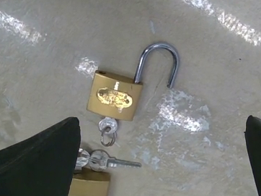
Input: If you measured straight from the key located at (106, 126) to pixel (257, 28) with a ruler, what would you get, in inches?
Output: 5.5 inches or so.
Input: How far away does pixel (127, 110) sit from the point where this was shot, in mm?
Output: The depth is 219 millimetres.
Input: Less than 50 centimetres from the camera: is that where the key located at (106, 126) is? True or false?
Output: true
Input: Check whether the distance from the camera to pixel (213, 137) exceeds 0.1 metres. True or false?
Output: true
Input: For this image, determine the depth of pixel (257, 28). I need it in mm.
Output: Its depth is about 200 millimetres.
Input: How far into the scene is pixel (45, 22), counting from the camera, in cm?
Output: About 21.1 centimetres from the camera.
